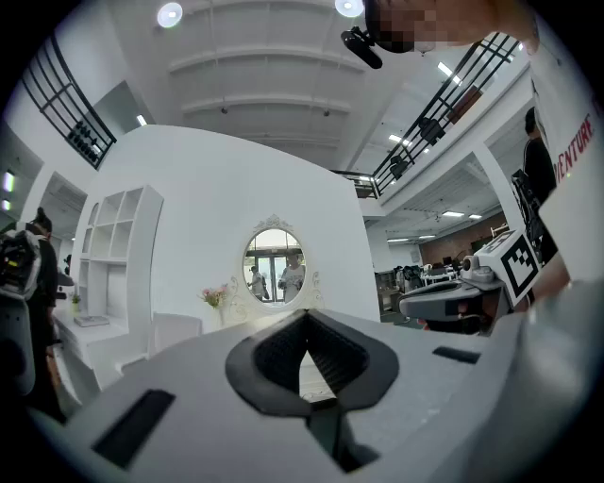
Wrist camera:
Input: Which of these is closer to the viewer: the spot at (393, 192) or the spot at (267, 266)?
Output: Looks like the spot at (267, 266).
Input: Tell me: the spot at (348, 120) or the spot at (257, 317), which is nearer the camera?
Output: That's the spot at (257, 317).
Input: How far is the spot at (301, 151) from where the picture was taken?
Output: It's about 4.80 m away.
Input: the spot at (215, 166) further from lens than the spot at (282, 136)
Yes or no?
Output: No.
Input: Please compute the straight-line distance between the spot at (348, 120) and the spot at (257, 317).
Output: They're about 5.64 m apart.
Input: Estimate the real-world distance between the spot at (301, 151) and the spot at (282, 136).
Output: Estimated: 0.91 m.
